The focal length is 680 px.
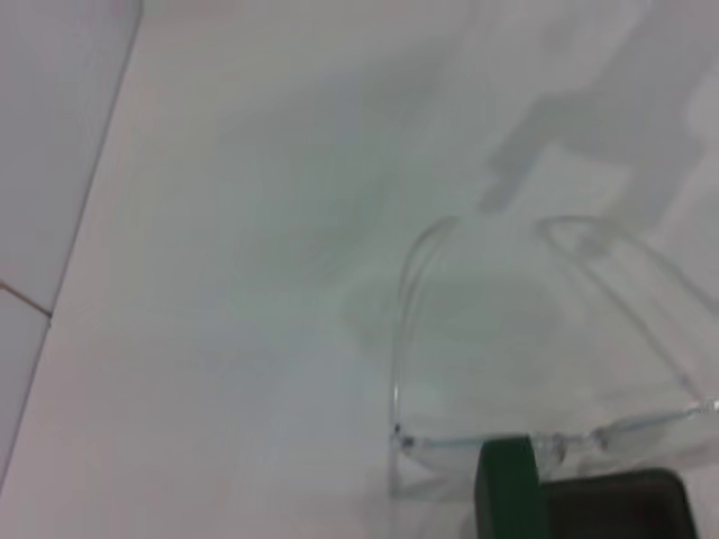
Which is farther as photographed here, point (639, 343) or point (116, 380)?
point (116, 380)

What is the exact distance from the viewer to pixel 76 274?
0.473 metres

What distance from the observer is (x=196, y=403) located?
15.18 inches

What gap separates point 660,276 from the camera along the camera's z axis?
0.325 metres

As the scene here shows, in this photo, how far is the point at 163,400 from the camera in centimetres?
39.4

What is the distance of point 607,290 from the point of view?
331mm

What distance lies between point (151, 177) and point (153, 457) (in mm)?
211

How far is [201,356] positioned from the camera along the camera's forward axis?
0.400 metres

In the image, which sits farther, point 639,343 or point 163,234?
point 163,234

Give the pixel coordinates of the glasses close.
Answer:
(504,361)

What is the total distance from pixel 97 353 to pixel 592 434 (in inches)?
11.62

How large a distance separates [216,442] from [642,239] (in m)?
0.242

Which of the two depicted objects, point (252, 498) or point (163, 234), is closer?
point (252, 498)

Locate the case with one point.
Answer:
[512,489]

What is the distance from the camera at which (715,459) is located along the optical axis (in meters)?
0.276

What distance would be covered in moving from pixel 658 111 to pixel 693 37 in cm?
5.4

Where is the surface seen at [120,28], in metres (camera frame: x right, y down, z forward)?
(-0.189, -0.200, 0.564)

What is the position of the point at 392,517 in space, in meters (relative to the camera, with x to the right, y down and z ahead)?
(0.019, 0.112, 0.315)

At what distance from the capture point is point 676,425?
0.289 m
